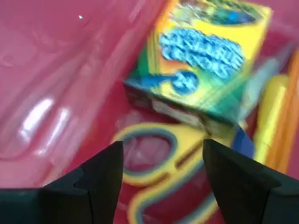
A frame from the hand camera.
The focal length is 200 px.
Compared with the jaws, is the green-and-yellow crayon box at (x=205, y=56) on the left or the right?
right
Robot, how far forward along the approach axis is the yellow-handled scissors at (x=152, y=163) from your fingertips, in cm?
around 2.0 cm
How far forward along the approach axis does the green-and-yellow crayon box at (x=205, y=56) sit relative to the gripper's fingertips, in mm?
around 36 mm
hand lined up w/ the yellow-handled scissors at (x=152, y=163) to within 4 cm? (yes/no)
yes
